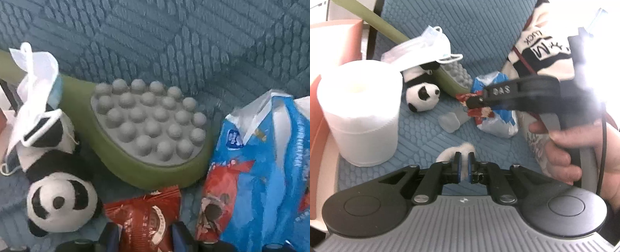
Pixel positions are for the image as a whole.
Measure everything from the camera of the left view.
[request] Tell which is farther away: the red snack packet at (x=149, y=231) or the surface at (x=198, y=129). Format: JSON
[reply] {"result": "surface at (x=198, y=129)"}
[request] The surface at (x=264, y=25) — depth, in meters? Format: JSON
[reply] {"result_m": 0.236}
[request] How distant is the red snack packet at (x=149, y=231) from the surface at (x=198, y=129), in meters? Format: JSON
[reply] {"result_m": 0.112}
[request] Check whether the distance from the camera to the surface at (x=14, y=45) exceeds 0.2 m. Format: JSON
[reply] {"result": true}
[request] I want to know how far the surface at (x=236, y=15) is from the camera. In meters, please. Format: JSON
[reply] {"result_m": 0.238}
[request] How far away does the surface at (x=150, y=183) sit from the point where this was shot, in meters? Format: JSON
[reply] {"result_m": 0.221}
